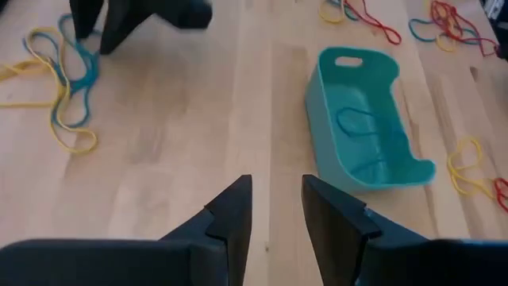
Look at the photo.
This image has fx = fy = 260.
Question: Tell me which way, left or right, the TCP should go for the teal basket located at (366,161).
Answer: right

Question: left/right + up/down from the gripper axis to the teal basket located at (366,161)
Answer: right: 115 mm; down: 62 mm

